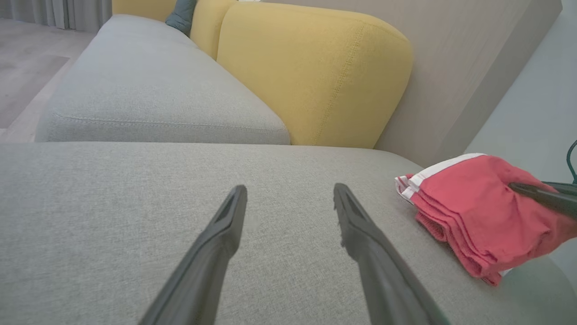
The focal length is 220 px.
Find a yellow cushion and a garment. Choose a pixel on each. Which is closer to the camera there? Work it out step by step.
Yellow cushion: at (321, 60), depth ~ 59.7 cm
Garment: at (499, 229), depth ~ 25.7 cm
Depths: 25.7 < 59.7
Answer: garment
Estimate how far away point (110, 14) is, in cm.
247.2
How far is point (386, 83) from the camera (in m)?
0.63
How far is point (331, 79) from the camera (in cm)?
58.1
